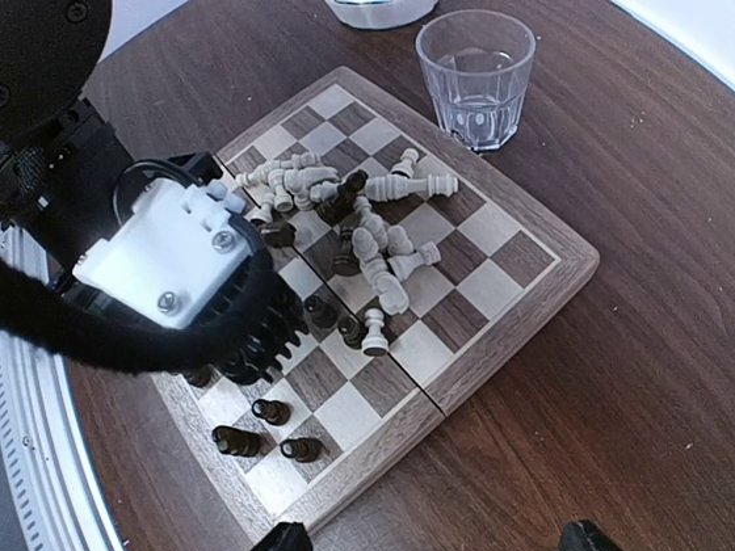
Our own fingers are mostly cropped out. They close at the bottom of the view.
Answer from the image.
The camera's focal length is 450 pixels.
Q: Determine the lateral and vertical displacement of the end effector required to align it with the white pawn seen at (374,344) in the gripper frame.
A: In the gripper's frame, pointing the fingers straight at the white pawn seen at (374,344) calls for a shift of 3.2 centimeters to the left and 3.1 centimeters down.
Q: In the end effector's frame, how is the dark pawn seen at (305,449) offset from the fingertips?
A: In the end effector's own frame, reaching the dark pawn seen at (305,449) takes a move of 7.0 centimeters to the left, 7.9 centimeters down and 12.3 centimeters forward.
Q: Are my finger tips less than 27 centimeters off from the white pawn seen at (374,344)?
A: Yep
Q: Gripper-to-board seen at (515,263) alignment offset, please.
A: Translate 5.4 centimeters to the right and 0.3 centimeters up.
